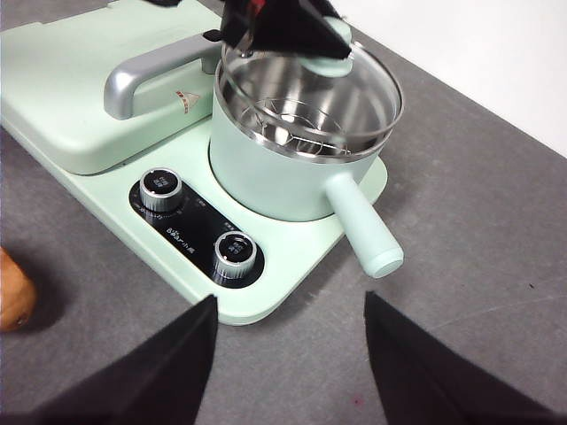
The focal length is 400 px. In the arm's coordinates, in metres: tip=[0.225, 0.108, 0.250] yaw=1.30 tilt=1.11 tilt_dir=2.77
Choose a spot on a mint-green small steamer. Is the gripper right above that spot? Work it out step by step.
Mint-green small steamer: pixel (283, 177)
Where the gripper would land: below the picture
Error right in the picture ~ 0.016 m
Error up in the picture ~ 0.171 m
Picture right, in the arm's axes = (cos(yaw), sin(yaw)) = (cos(1.30), sin(1.30)) = (0.267, 0.964)
Picture up, in the arm's axes = (-sin(yaw), cos(yaw)) = (-0.964, 0.267)
Move = error right * picture right + error up * picture up = 0.016 * (0.267, 0.964) + 0.171 * (-0.964, 0.267) = (-0.161, 0.061) m
Goal = tip + move = (0.225, 0.108) + (-0.161, 0.061) = (0.064, 0.169) m
Length of the move = sqrt((-0.161)**2 + 0.061**2) = 0.172 m
Lined up (within 0.02 m)? 0.172 >= 0.02, so no
